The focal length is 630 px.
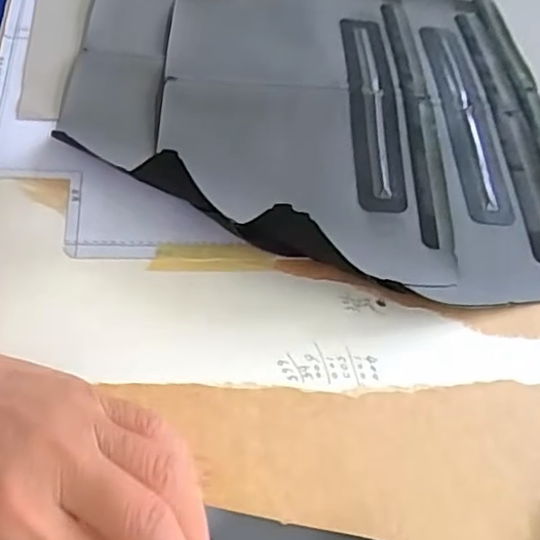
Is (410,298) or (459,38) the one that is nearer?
(410,298)

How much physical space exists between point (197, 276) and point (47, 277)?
7.9cm

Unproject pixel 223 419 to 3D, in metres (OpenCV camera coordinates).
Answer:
(-0.022, 0.070, 0.292)

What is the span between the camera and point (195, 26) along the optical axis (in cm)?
44.5

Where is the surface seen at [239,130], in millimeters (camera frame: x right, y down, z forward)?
(-19, -85, 383)

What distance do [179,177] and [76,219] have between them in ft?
0.215

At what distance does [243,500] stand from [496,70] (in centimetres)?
34.7

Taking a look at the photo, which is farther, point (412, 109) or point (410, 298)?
point (412, 109)

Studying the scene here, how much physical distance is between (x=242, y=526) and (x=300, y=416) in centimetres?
5.7

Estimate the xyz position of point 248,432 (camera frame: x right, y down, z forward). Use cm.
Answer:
(-1.0, 7.5, 29.0)

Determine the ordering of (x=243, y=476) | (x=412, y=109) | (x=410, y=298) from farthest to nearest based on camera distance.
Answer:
(x=412, y=109) → (x=410, y=298) → (x=243, y=476)

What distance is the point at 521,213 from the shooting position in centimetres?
38.6

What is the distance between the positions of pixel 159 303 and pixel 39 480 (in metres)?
0.138

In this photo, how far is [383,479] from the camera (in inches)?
11.45

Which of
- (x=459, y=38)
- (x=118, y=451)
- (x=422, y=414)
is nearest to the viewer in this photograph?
(x=118, y=451)

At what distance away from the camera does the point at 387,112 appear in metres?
0.403

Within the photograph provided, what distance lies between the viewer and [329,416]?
0.303 metres

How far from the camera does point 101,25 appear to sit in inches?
17.86

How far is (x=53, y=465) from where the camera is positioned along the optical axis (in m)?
0.207

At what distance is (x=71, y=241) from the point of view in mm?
334

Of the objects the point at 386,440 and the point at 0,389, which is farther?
the point at 386,440

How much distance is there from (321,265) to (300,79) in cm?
13.5

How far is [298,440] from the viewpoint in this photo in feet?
0.962
